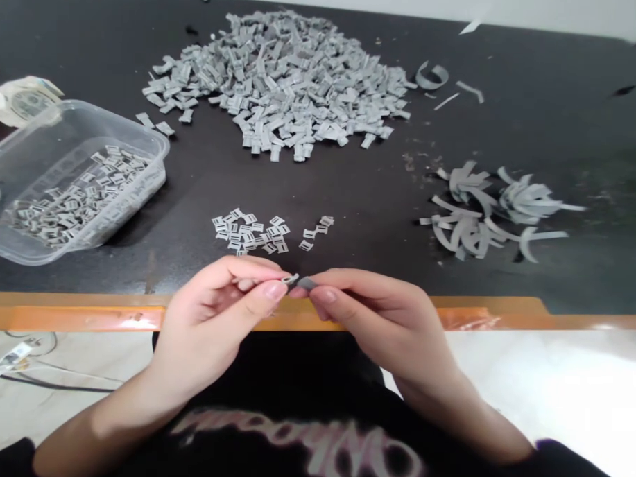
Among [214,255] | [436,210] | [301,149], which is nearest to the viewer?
[214,255]

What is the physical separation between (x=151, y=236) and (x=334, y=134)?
0.872 feet

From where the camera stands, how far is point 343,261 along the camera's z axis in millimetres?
251

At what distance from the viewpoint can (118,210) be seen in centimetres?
16.6

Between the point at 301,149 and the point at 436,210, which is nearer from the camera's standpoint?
the point at 301,149

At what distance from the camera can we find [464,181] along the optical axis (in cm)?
32.0

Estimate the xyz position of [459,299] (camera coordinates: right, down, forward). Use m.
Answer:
(0.144, 0.086, 0.277)

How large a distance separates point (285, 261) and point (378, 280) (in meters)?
0.111

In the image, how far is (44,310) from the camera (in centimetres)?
63.4

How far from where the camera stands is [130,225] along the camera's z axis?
19.0 cm

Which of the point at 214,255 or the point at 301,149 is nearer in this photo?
the point at 214,255

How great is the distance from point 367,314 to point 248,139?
0.263 m

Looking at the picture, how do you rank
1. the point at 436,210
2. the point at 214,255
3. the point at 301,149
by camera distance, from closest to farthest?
1. the point at 214,255
2. the point at 301,149
3. the point at 436,210

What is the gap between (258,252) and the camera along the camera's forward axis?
0.729ft

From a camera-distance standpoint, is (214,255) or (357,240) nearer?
(214,255)

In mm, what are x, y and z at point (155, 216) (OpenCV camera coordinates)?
(-172, -31, 199)

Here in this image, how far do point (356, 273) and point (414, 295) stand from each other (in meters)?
0.036

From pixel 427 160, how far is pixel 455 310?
238 mm

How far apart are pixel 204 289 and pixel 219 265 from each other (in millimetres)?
20

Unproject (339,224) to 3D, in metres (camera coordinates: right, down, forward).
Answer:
(0.022, -0.021, 0.260)

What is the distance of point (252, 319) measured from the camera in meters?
0.118

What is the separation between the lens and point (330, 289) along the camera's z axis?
0.442 ft

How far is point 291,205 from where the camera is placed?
9.73 inches
